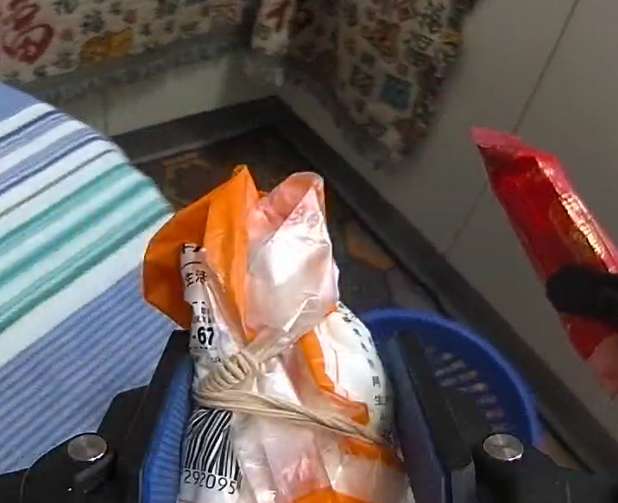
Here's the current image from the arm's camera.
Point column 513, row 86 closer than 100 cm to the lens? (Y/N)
Y

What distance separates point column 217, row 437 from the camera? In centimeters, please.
That's 9.5 cm.

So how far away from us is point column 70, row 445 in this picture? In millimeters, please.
I'd estimate 75 mm.

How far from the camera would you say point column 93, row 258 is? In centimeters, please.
About 25.1 cm from the camera.

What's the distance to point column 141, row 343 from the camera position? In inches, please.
I'd estimate 9.0 in.

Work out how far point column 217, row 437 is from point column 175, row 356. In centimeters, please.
Roughly 1.9 cm.

